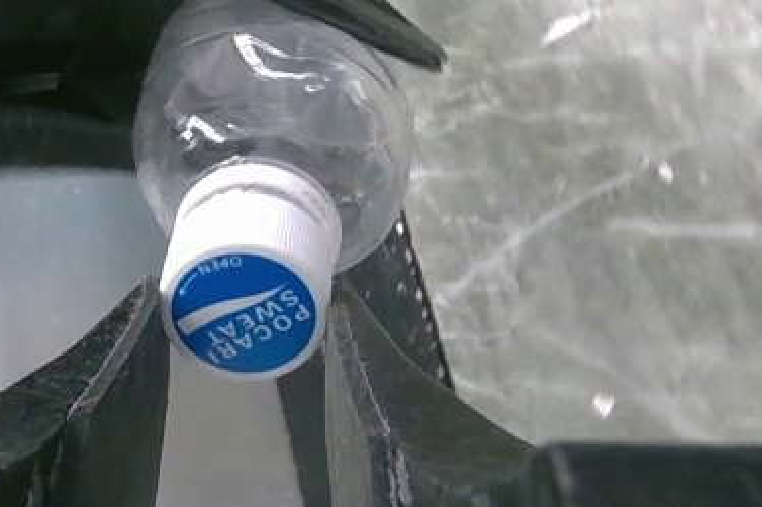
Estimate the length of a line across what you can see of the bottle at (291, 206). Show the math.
True span ≈ 6.2 cm
Edge pixels: (134, 139), (377, 244)
Span in pixels = √((377 − 134)² + (244 − 139)²) = 265 px
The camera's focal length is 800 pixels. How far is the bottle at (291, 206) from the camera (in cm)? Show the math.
Depth = focal length × true span / span in pixels = 800 × 6.2 / 265 = 18.7 cm
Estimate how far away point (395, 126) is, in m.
0.185
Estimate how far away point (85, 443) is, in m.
0.080
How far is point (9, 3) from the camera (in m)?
0.189
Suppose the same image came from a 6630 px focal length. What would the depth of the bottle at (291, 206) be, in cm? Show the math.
Depth = focal length × true span / span in pixels = 6630 × 6.2 / 265 = 155.1 cm
